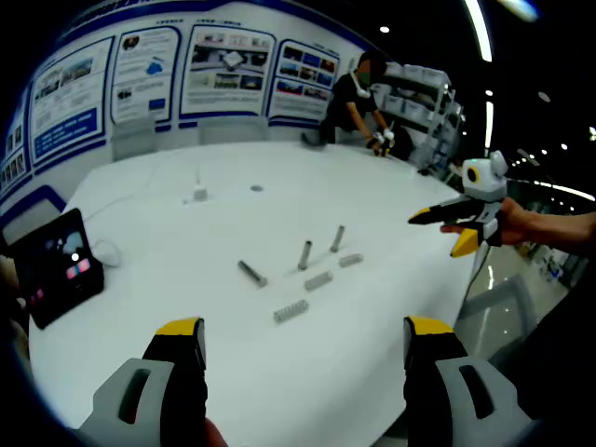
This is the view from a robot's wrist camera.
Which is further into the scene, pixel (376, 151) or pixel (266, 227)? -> My answer is pixel (376, 151).
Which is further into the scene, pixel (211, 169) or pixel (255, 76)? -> My answer is pixel (255, 76).
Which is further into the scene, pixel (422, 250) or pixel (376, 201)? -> My answer is pixel (376, 201).
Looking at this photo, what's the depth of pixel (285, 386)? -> About 6.9 in.
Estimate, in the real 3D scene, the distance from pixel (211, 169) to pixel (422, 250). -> roughly 28.3 in
